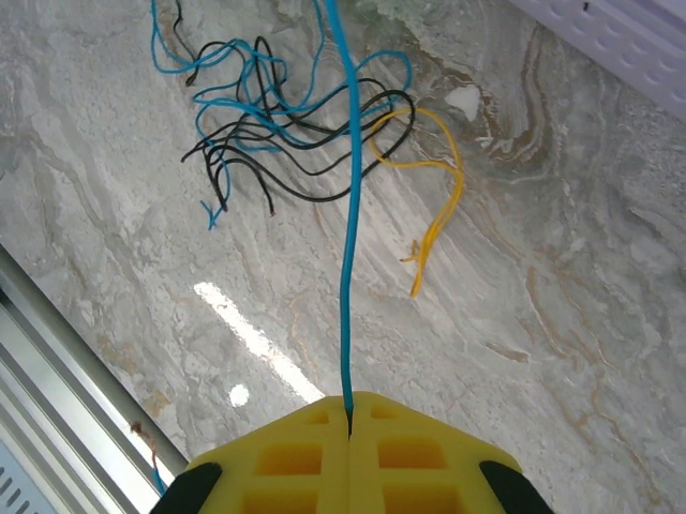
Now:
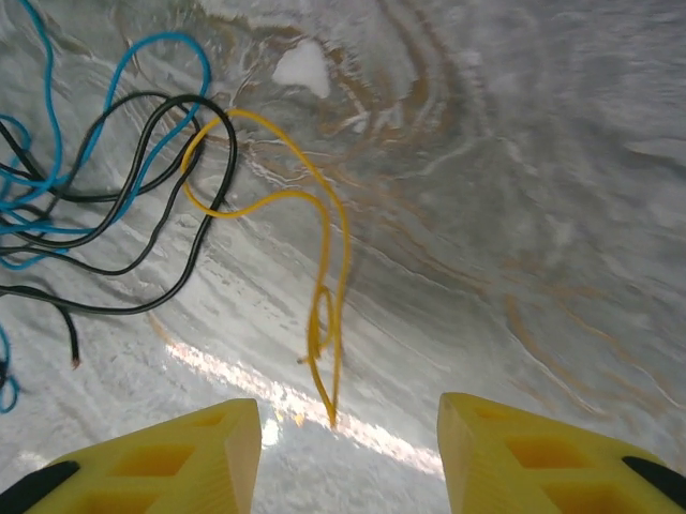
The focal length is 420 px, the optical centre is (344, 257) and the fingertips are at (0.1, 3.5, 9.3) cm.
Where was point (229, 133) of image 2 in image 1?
[411, 119]
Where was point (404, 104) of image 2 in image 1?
[515, 141]
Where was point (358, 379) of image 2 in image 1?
[427, 285]
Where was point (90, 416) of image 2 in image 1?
[251, 253]
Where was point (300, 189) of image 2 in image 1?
[436, 166]
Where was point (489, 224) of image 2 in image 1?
[537, 224]
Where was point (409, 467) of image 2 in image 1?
[437, 348]
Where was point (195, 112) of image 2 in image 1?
[394, 102]
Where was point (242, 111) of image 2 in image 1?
[426, 111]
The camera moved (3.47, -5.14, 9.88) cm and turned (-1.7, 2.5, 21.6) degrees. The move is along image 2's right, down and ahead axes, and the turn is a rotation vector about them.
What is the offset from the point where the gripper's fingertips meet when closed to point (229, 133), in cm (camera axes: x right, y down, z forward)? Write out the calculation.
Match in image 1: (411, 119)
Lens distortion: small
With the camera's turn undone = (411, 119) rotated by (1.7, -2.5, -21.6) degrees = (335, 94)
Disparity in x = 335 - 229 = 106 px
Pixels from centre = 335 - 344 = -9 px
Depth = (focal length * move right - pixels from centre * move ahead) / disparity = (420 * 3.47 - (-9) * 9.88) / 106 = (1457.4 - (-88.92)) / 106 = 1546.32 / 106 = 14.6 cm
Right of the camera = (x - centre x) * depth / focal length = (229 - 344) * 14.6 / 420 = -4.0 cm
Down from the camera = (y - centre y) * depth / focal length = (133 - 257) * 14.6 / 420 = -4.3 cm
From the fingertips = (right, down, depth) - fingertips = (-4.0, -4.3, 14.6) - (0.1, 3.5, 9.3) = (-4.1, -7.8, 5.3) cm
Between the fingers? no
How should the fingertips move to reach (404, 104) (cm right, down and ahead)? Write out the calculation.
Match in image 1: (515, 141)
Lens distortion: small
With the camera's turn undone = (515, 141) rotated by (1.7, -2.5, -21.6) degrees = (440, 78)
Disparity in x = 440 - 404 = 36 px
Pixels from centre = 440 - 344 = 96 px
Depth = (focal length * move right - pixels from centre * move ahead) / disparity = (420 * 3.47 - 96 * 9.88) / 36 = (1457.4 - 948.48) / 36 = 508.92 / 36 = 14.1 cm
Right of the camera = (x - centre x) * depth / focal length = (404 - 344) * 14.1 / 420 = 2.0 cm
Down from the camera = (y - centre y) * depth / focal length = (104 - 257) * 14.1 / 420 = -5.1 cm
From the fingertips = (right, down, depth) - fingertips = (2.0, -5.1, 14.1) - (0.1, 3.5, 9.3) = (1.9, -8.6, 4.8) cm
Between the fingers? no
